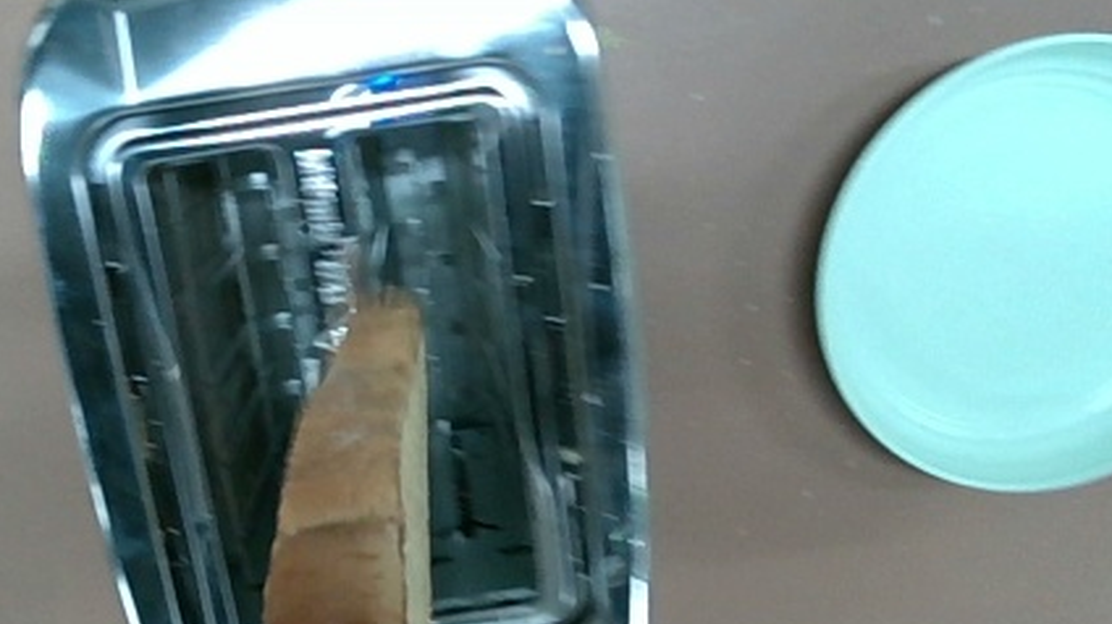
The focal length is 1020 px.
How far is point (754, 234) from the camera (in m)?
0.447
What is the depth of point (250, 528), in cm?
28.2
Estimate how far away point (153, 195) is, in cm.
25.9
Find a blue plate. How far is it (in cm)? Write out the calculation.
Location: (1032, 247)
Endpoints: (1026, 43), (1026, 488)
Size in the image = 488 − 43 = 445 px
Physical size ≈ 19.7 cm
Distance from the camera = focal length × physical size / size in the image = 1020 × 19.7 / 445 = 45.2 cm
